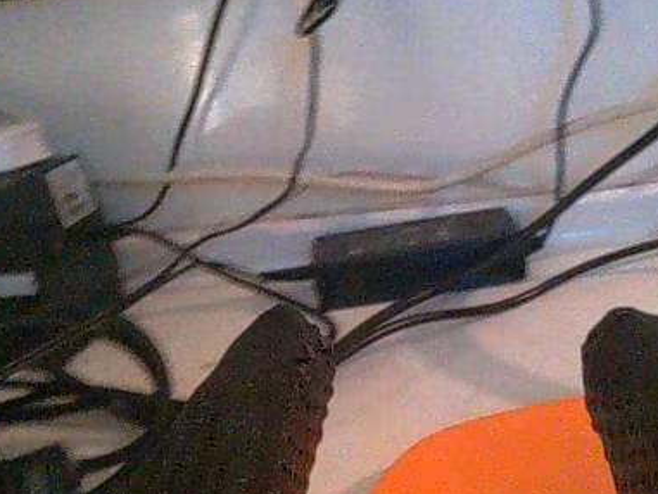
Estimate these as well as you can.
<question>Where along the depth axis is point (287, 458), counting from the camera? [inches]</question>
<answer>roughly 3.0 inches</answer>
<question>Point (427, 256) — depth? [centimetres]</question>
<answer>roughly 41.6 centimetres</answer>
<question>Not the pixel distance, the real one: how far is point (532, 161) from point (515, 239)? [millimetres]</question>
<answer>roughly 62 millimetres</answer>
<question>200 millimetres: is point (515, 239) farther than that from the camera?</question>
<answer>yes</answer>
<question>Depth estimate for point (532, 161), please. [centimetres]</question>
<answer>roughly 43.8 centimetres</answer>
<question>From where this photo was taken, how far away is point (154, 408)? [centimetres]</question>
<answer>roughly 31.0 centimetres</answer>
